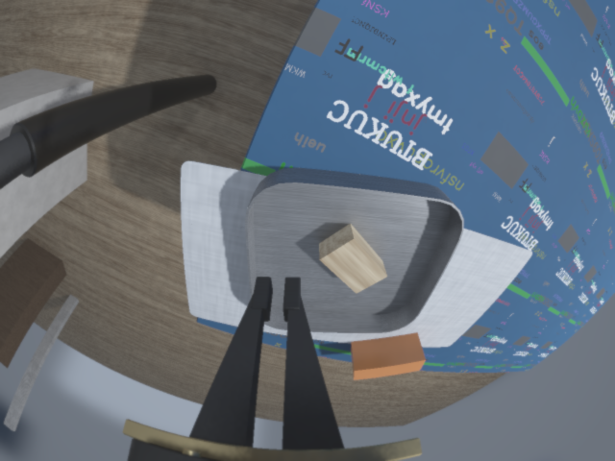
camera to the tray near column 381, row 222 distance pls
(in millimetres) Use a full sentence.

Along the camera's viewing axis, the tray near column 381, row 222 is 284 millimetres out.

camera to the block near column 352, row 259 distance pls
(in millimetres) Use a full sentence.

Along the camera's viewing axis, the block near column 352, row 259 is 278 millimetres out.

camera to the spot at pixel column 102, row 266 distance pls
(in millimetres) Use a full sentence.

Along the camera's viewing axis, the spot at pixel column 102, row 266 is 1517 millimetres out.

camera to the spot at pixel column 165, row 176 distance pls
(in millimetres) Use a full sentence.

Along the camera's viewing axis, the spot at pixel column 165, row 176 is 1127 millimetres out.

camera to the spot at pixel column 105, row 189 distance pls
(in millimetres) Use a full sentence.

Along the camera's viewing axis, the spot at pixel column 105, row 189 is 1155 millimetres out.

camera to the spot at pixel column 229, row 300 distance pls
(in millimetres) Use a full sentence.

Along the camera's viewing axis, the spot at pixel column 229, row 300 is 371 millimetres out.

